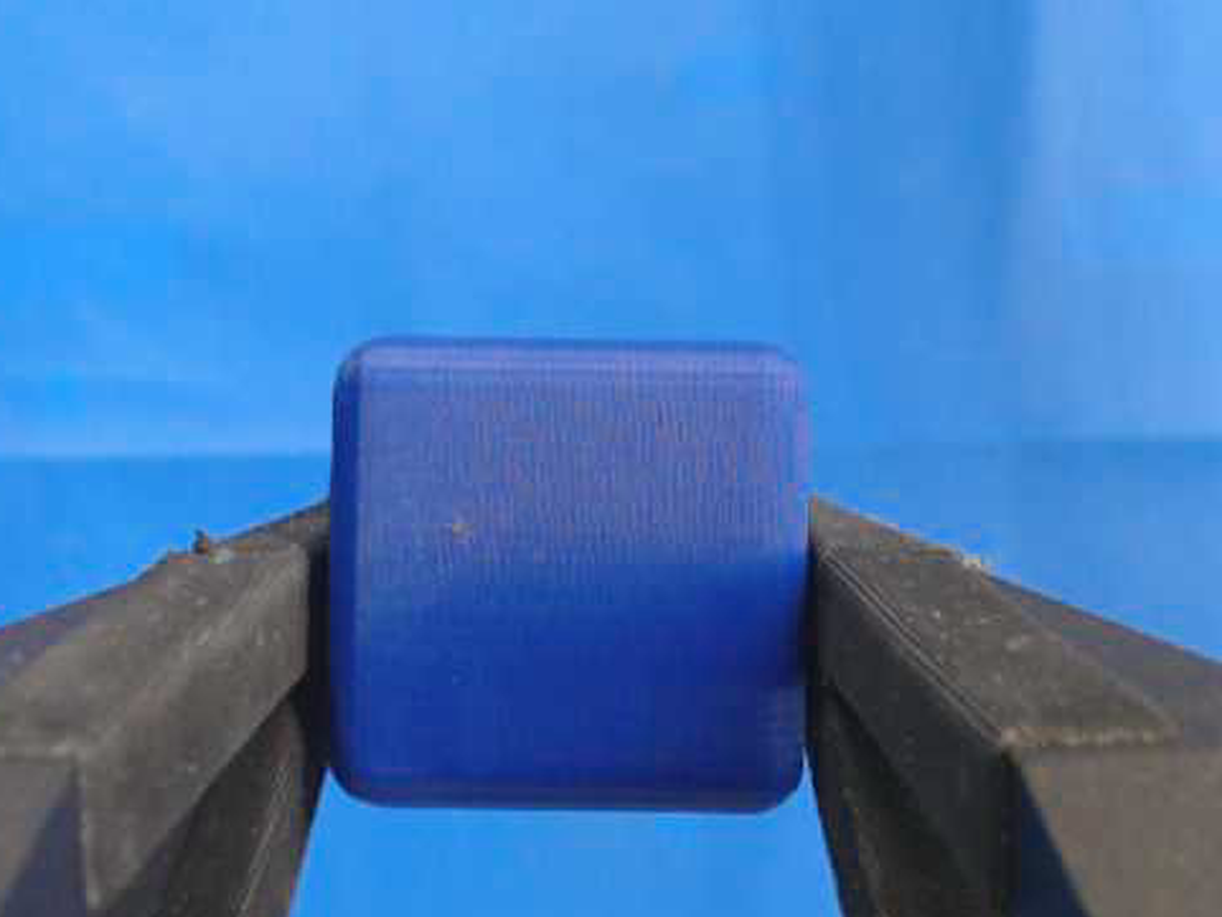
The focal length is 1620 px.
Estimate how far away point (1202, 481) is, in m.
0.394
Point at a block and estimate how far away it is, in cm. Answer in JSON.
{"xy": [570, 570], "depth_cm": 14.4}
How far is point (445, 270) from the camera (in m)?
0.401
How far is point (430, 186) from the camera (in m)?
0.404
